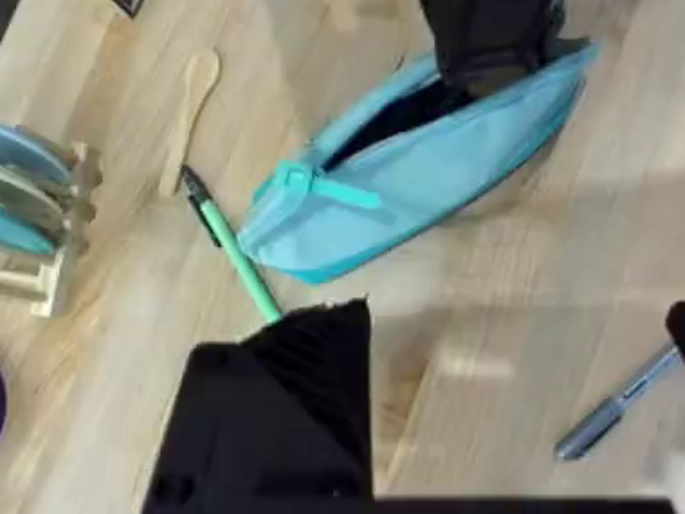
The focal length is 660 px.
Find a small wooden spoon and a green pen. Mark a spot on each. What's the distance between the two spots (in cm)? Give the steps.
Small wooden spoon: at (202, 71), depth: about 47.4 cm
Green pen: at (202, 201), depth: about 45.3 cm
Gap across the image: about 9.6 cm
Depth gap = 47.4 - 45.3 = 2.1 cm
Straight-line distance = sqrt(gap across the image^2 + depth gap^2) = sqrt(9.6^2 + 2.1^2) = 9.8 cm
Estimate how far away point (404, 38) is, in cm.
45.1
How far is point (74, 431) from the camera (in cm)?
45.4
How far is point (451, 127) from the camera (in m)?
0.339
